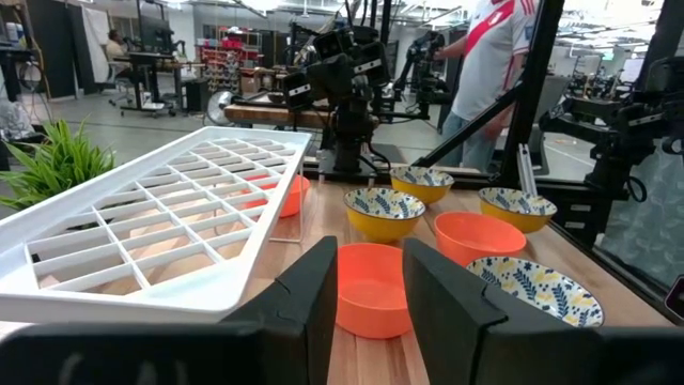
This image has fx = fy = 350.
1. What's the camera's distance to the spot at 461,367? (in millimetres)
About 68 millimetres from the camera.
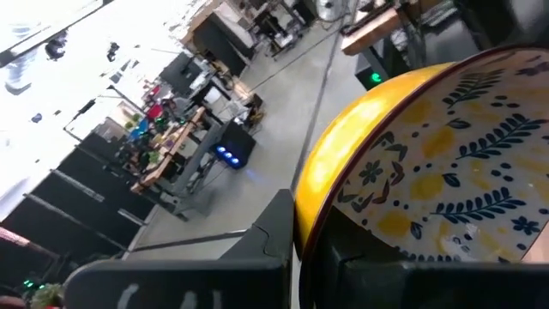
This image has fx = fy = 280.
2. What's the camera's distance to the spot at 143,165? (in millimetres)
About 2718 millimetres from the camera.
